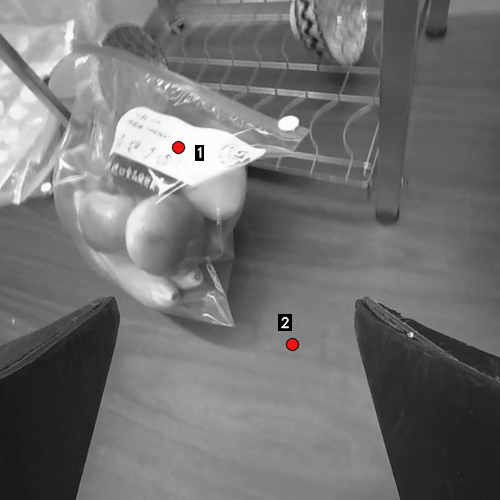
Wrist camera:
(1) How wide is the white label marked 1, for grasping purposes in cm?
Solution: 4.7 cm.
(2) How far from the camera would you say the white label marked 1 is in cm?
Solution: 34.0 cm.
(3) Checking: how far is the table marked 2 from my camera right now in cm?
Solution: 40.9 cm.
